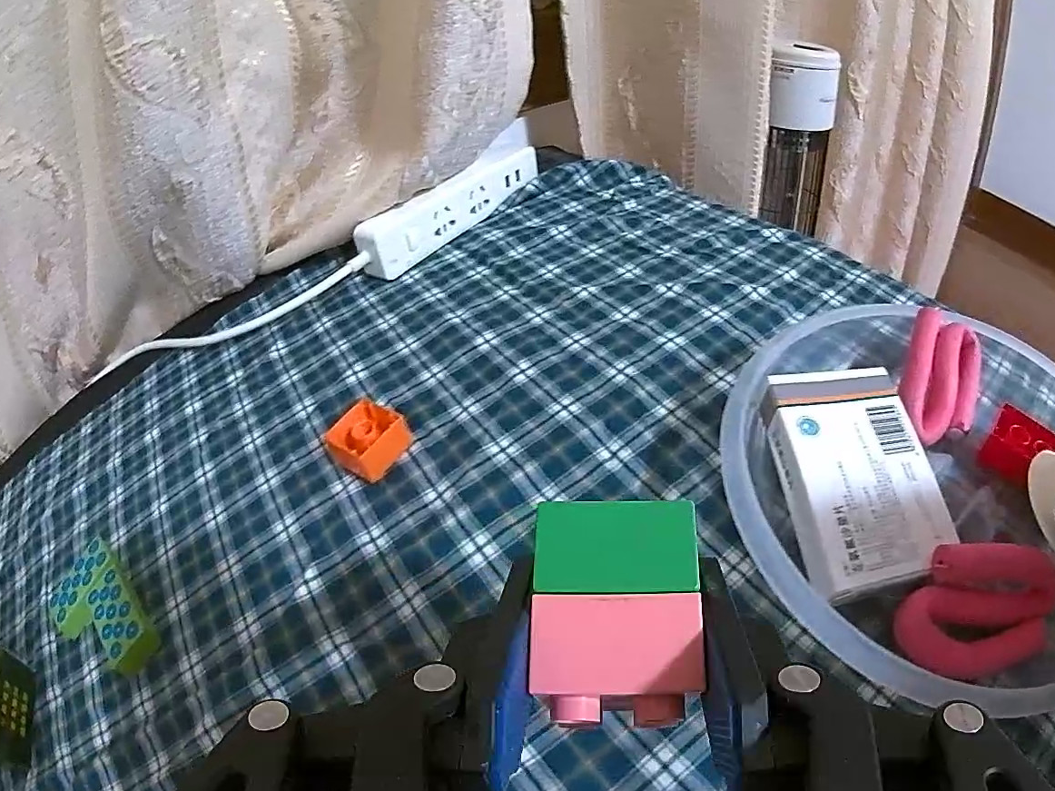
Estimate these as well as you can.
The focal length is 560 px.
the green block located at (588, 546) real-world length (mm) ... 31
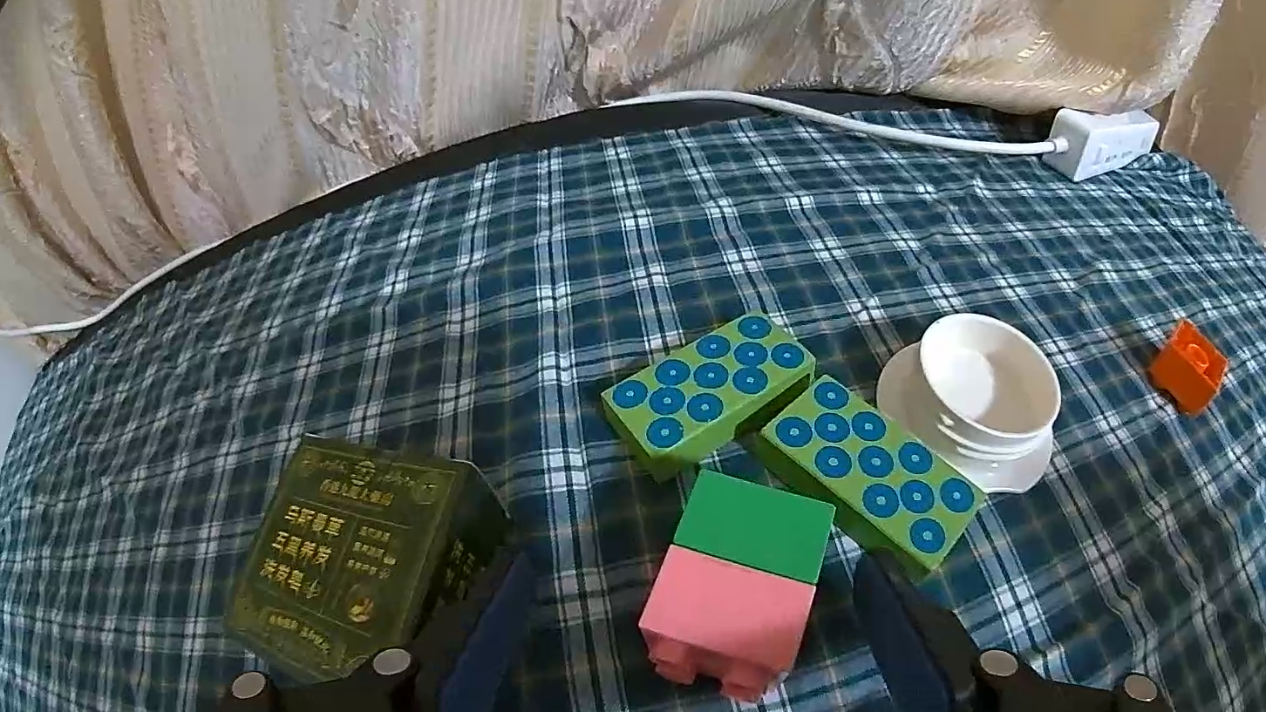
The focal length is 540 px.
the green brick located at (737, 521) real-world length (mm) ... 31
